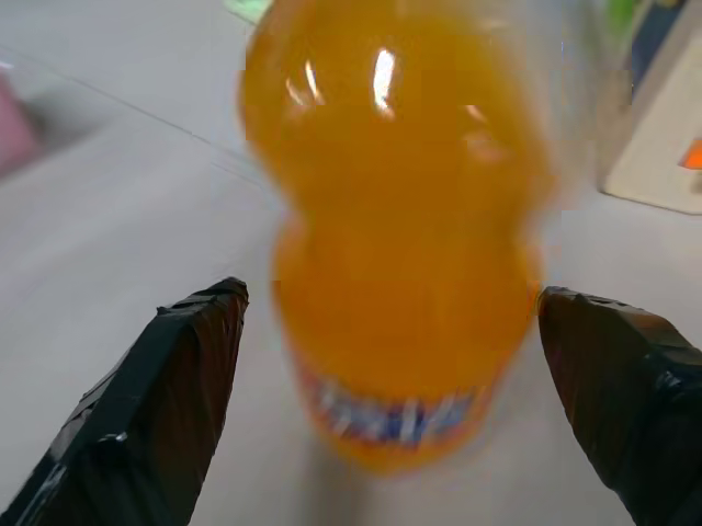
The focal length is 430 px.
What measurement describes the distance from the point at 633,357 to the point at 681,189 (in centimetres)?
15.0

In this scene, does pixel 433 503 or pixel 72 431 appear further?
pixel 433 503

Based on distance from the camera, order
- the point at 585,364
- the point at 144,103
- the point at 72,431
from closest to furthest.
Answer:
the point at 72,431 < the point at 585,364 < the point at 144,103

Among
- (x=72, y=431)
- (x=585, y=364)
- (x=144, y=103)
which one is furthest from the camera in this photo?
(x=144, y=103)

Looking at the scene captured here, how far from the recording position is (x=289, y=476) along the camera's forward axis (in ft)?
0.368

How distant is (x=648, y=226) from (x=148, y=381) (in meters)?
0.197

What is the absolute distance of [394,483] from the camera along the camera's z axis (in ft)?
0.362

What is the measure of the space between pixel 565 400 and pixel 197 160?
0.194 meters

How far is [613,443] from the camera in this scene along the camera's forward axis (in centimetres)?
7.1

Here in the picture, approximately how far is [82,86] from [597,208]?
0.968 feet

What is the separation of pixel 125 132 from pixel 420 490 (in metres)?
0.230

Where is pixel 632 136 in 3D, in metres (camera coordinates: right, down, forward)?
(0.111, -0.050, 0.168)

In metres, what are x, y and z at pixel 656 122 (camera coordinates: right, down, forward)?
(0.116, -0.054, 0.162)

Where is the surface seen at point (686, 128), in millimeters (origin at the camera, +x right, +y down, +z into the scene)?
(128, -52, 162)

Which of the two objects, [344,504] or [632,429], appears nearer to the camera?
[632,429]

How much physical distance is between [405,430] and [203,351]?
0.178ft

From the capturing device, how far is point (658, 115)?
0.524 ft

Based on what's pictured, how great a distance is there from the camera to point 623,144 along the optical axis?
0.173 m

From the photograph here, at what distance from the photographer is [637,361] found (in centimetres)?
6.7

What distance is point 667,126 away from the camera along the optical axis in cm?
16.2

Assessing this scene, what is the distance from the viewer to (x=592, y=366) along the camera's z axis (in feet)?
0.257

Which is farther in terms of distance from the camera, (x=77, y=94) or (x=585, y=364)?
(x=77, y=94)

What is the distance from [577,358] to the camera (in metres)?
0.083
